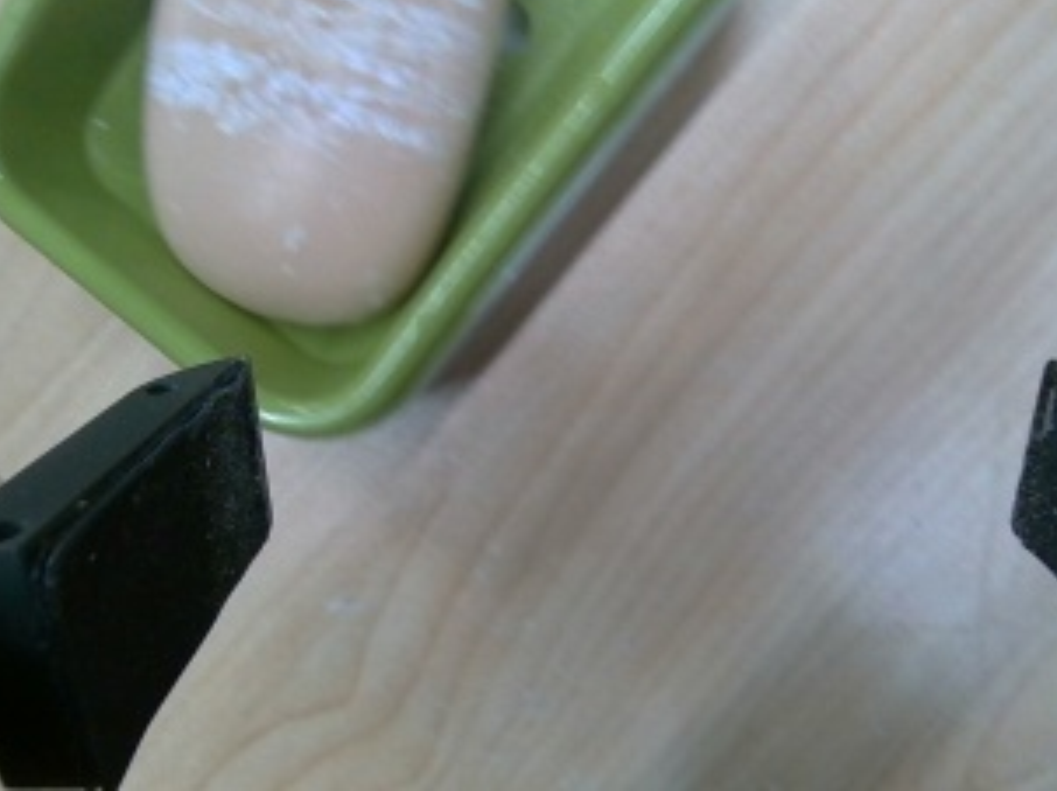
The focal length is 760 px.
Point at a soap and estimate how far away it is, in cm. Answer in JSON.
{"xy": [320, 47], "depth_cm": 11.5}
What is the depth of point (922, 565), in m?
0.161
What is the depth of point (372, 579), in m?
0.175
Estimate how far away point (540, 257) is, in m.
0.158
